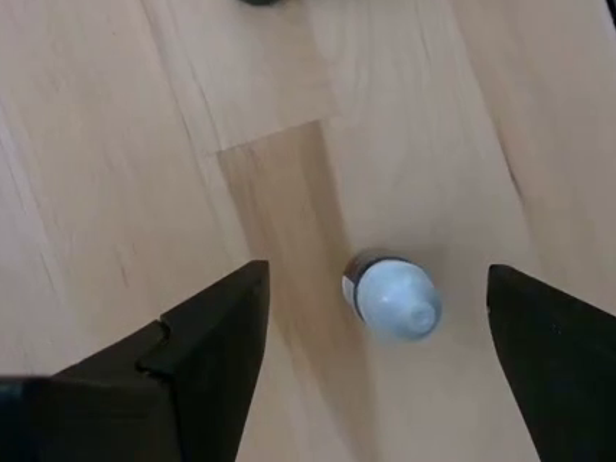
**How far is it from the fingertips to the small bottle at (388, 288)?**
0.9cm.

